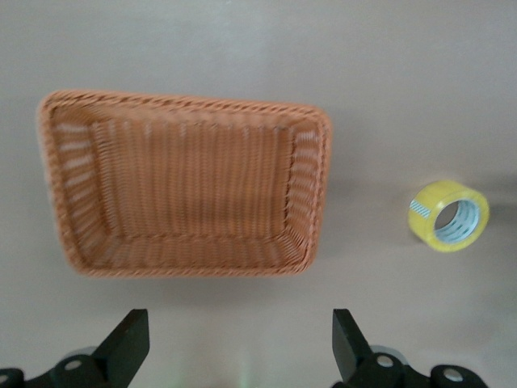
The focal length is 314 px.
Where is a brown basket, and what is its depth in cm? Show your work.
Pixel: (65, 227)
Edge pixels: (47, 180), (324, 196)
Apparent size = √((324 − 47)² + (196 − 180)²) = 277 px
True size ≈ 34.5 cm
Depth = focal length × true size / apparent size = 314 × 34.5 / 277 = 39.1 cm
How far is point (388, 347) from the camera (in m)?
0.63
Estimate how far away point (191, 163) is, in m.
0.44
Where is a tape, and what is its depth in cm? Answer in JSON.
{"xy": [449, 216], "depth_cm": 54.4}
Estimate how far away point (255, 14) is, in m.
0.39
